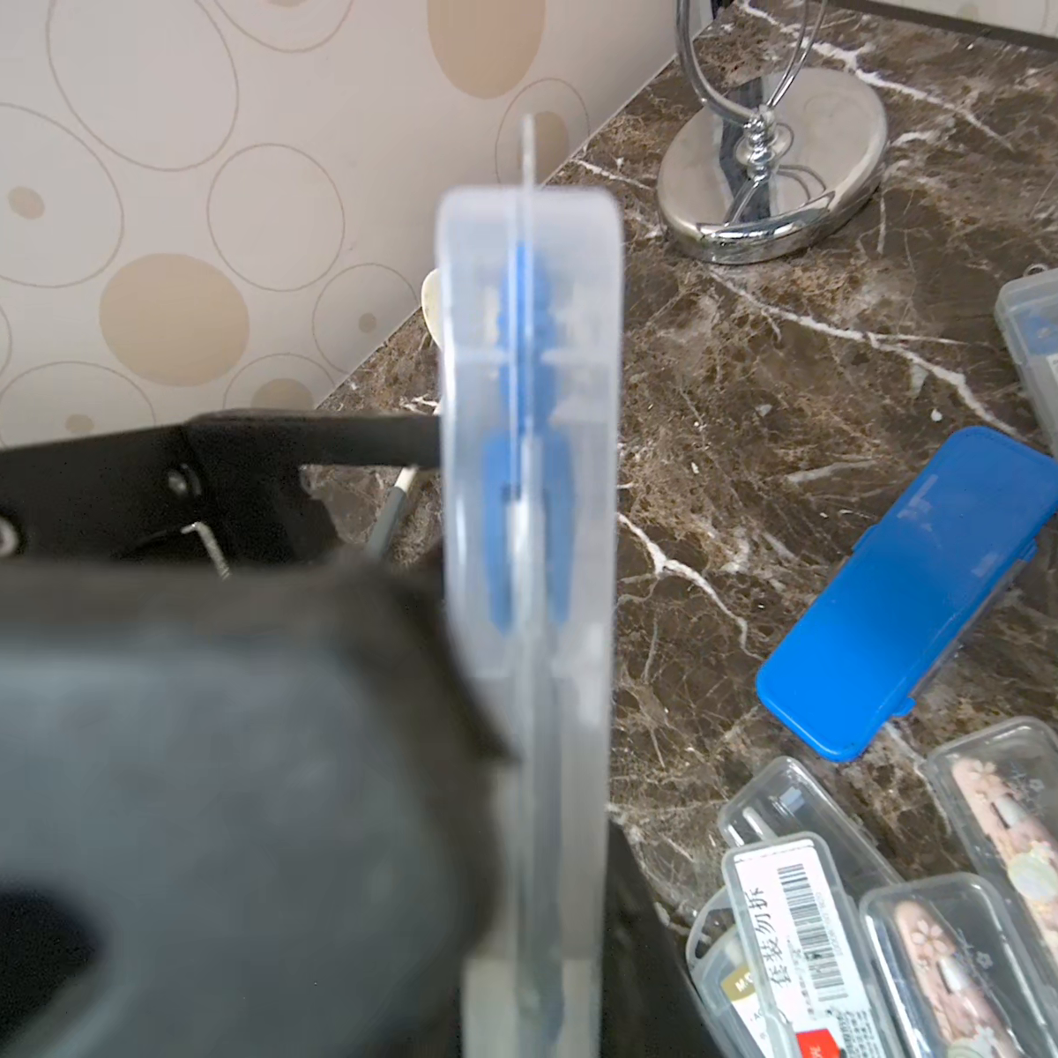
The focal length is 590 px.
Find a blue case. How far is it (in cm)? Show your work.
Location: (952, 538)
Edge pixels: (797, 733), (1027, 446)
Size in the image = sqrt((1027 - 797)^2 + (733 - 446)^2) = 368 px
Real size ≈ 15.8 cm
Depth = focal length * real size / size in the image = 590 * 15.8 / 368 = 25.3 cm
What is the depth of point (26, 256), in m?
0.398
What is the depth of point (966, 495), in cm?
26.7
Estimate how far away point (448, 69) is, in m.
0.468
